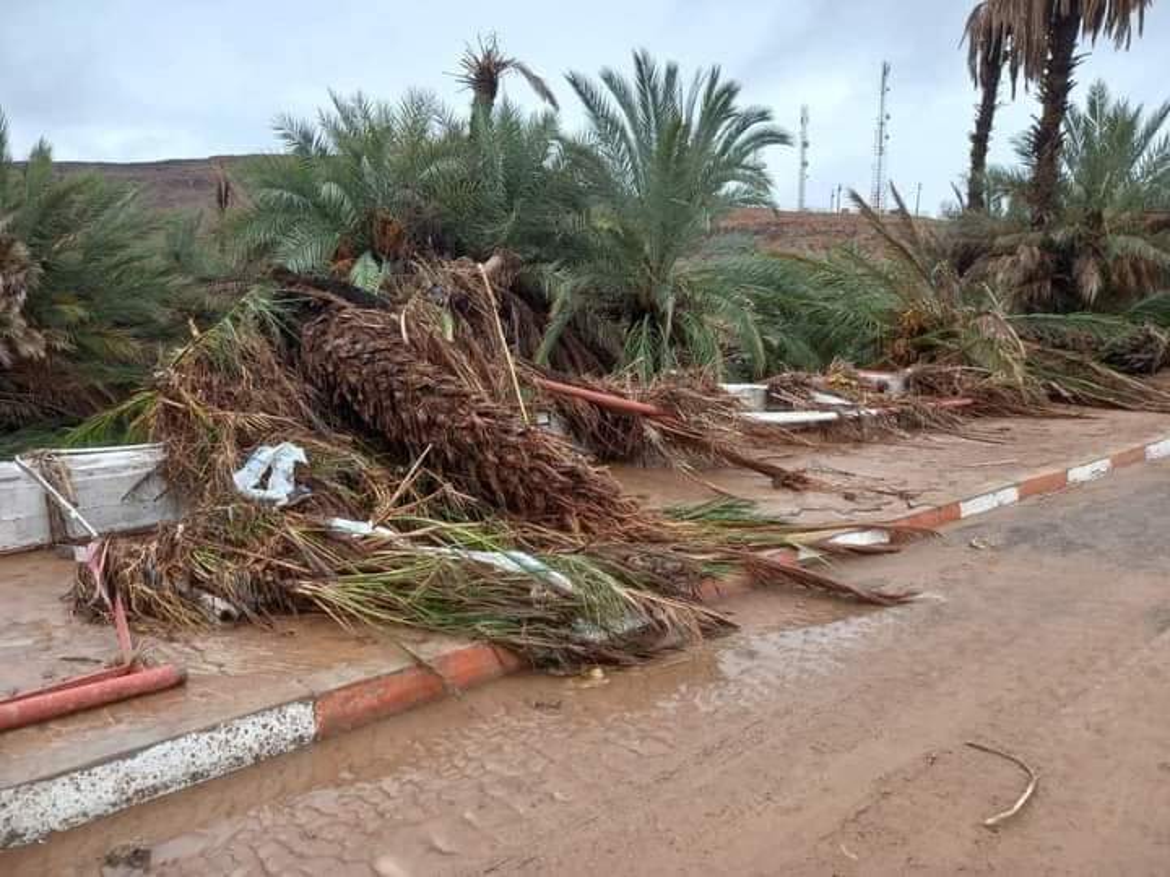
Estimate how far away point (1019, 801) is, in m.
2.940
